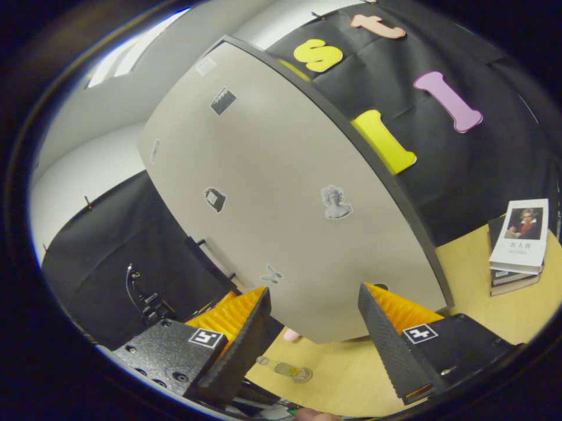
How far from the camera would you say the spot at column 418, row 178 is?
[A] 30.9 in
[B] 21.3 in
[B]
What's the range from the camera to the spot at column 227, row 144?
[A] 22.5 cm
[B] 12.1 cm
[A]
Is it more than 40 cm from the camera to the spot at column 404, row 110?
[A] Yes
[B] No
[A]
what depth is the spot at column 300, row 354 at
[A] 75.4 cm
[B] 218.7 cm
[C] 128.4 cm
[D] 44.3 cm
[D]
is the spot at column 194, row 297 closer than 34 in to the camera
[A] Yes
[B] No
[B]
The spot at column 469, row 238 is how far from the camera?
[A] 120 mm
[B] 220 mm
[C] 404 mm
[C]
